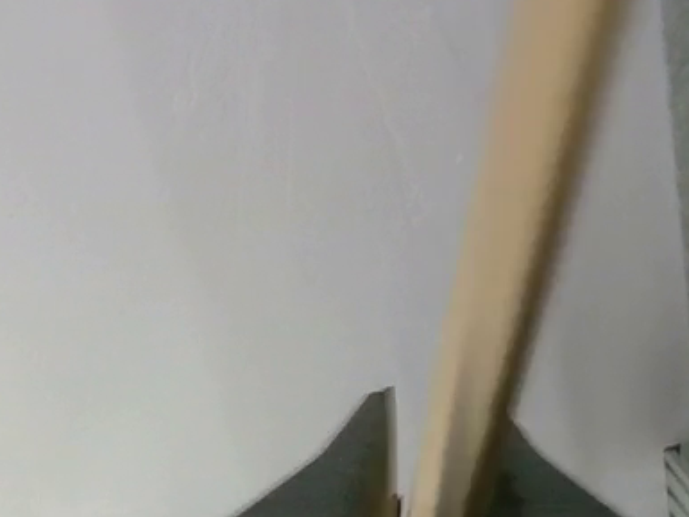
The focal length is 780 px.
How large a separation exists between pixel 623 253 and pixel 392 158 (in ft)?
0.73

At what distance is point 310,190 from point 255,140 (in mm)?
60

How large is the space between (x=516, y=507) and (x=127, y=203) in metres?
0.62

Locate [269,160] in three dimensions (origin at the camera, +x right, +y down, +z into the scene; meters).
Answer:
(-0.059, -0.079, 0.655)

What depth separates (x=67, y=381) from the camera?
70.3cm

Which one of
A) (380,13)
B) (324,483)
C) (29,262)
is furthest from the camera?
(29,262)

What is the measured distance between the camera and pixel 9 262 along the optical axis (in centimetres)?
67.8

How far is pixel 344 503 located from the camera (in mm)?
88

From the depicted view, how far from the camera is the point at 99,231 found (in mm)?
672

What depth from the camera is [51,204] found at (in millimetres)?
667

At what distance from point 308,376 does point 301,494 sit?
0.61 m

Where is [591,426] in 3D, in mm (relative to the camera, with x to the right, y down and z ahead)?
(238, 162, 714)

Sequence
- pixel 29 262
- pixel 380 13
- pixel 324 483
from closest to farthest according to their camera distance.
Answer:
pixel 324 483 → pixel 380 13 → pixel 29 262

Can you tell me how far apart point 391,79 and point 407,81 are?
13 millimetres

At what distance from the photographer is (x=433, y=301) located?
0.68 metres

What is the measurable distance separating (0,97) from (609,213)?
50.5cm

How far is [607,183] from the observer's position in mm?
658

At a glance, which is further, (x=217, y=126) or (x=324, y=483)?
(x=217, y=126)

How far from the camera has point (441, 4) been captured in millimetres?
623

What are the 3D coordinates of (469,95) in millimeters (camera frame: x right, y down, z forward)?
(105, -133, 639)

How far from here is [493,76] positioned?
636 mm

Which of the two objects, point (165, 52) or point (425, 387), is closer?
point (165, 52)
